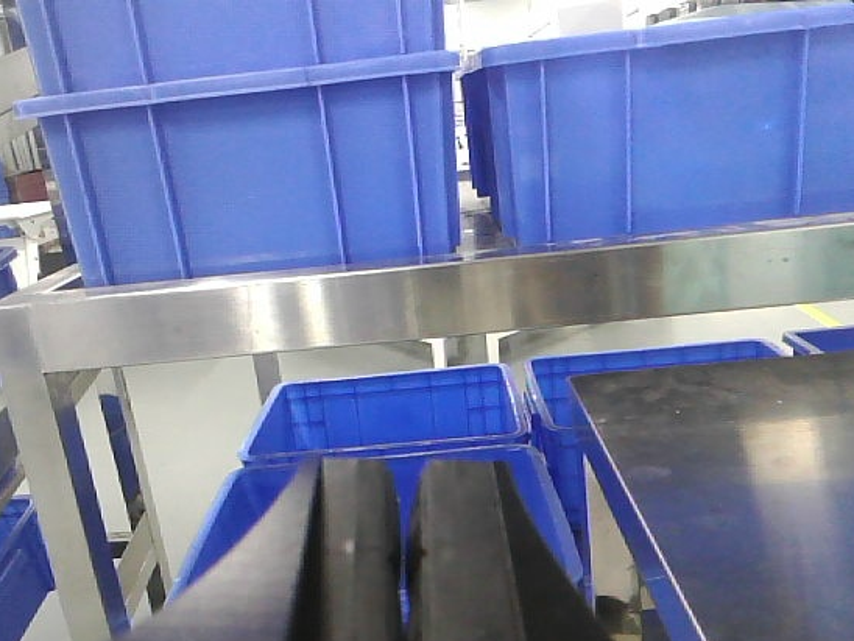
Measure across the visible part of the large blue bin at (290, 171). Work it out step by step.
Actual size ≈ 32.5 cm
Opposite edges: (62, 198), (454, 153)
Size in pixels = sqrt((454 - 62)^2 + (198 - 153)^2) = 395 px
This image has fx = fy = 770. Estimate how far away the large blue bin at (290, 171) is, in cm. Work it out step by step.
Distance = focal length * actual size / size in pixels = 770 * 32.5 / 395 = 63.4 cm
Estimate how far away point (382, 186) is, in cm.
62.6
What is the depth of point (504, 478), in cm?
11.1
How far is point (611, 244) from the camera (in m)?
0.594
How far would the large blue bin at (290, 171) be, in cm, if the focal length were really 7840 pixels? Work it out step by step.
Distance = focal length * actual size / size in pixels = 7840 * 32.5 / 395 = 645.1 cm
